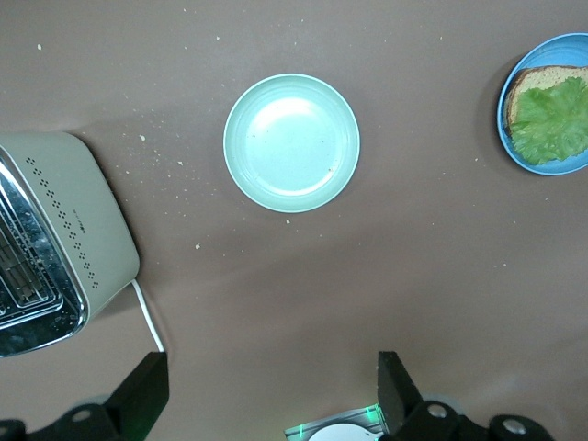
Operator: If the gripper and the toaster were listed in the camera's left-to-right order, would the toaster come first?
Robot: Yes.
Operator: Would you be wrong to say the toaster is in neither the centre nor the left of the picture?
Robot: Yes.
